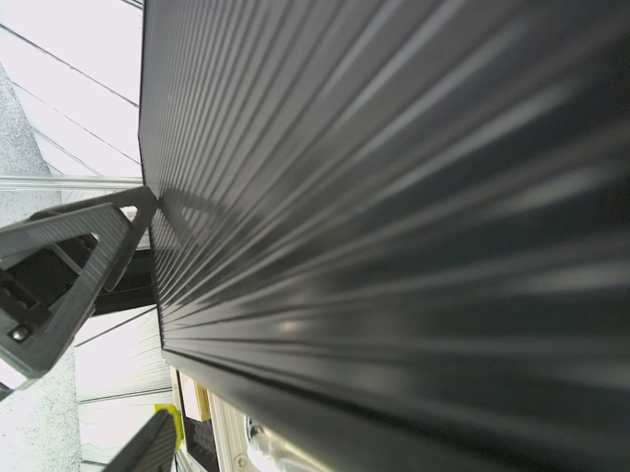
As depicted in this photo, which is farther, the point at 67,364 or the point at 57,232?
the point at 67,364

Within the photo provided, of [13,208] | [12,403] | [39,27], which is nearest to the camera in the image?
[39,27]

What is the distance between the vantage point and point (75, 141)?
632mm

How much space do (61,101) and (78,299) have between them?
67.5 cm

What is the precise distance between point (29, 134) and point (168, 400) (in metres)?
0.69

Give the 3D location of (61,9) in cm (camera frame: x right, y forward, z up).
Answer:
(-39.5, 41.0, 32.9)

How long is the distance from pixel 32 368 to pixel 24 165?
2.753ft

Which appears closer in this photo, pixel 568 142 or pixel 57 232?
pixel 568 142

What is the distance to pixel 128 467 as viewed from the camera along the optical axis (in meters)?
0.06

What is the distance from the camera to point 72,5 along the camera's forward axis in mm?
409

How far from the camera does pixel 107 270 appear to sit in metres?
0.12

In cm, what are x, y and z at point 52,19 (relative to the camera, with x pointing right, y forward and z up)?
(-42.2, 41.9, 32.4)

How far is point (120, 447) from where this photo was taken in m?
0.61

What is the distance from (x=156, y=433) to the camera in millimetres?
72

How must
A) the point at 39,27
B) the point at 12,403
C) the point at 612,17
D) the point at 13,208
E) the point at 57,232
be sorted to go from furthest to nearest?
1. the point at 13,208
2. the point at 12,403
3. the point at 39,27
4. the point at 57,232
5. the point at 612,17

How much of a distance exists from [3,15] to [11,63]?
0.09 m

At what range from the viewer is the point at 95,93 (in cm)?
54.6

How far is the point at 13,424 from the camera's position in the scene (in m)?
0.52

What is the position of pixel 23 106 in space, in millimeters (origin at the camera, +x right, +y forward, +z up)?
(-605, 524, 254)

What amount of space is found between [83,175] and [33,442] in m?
0.63

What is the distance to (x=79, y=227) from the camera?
109 millimetres

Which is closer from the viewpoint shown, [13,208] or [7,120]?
[7,120]

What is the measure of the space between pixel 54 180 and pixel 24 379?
837 millimetres
